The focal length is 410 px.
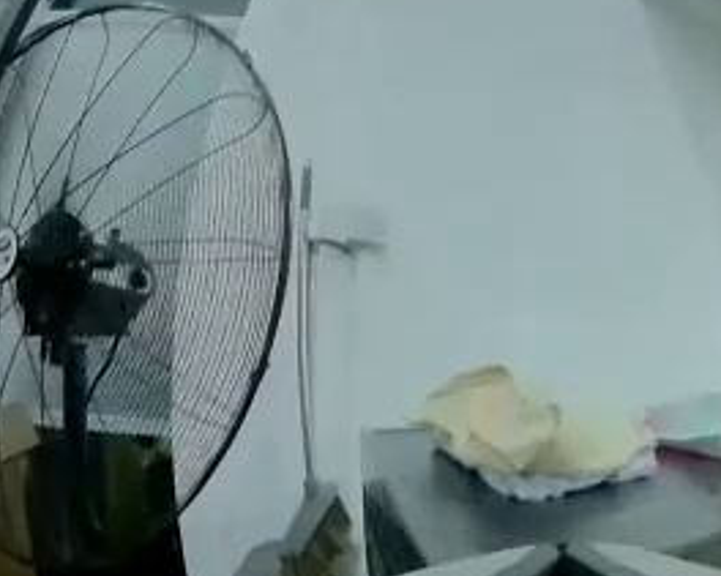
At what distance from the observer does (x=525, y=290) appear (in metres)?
0.960

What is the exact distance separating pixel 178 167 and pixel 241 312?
12.86 inches

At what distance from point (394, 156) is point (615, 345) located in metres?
0.758

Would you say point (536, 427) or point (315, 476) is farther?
point (315, 476)

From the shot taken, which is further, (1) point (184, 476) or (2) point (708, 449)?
(1) point (184, 476)

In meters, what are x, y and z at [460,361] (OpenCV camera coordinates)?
(0.219, 0.168, 0.922)

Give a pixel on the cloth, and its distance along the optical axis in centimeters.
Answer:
(531,429), 27.3 centimeters

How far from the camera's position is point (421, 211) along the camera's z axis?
0.965 meters

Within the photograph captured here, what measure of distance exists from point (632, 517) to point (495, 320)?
0.755m

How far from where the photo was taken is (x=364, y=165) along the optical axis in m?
0.967

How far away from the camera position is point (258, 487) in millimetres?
843

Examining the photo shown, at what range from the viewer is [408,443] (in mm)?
483

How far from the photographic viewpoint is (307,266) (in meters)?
0.887

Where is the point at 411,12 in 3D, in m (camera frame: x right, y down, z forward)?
(0.078, -0.728, 1.037)

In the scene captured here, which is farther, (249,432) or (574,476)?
(249,432)

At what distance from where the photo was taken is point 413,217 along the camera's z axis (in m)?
0.961

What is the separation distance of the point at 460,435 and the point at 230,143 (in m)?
0.817

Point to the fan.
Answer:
[75,342]

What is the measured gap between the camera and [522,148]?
1016 millimetres
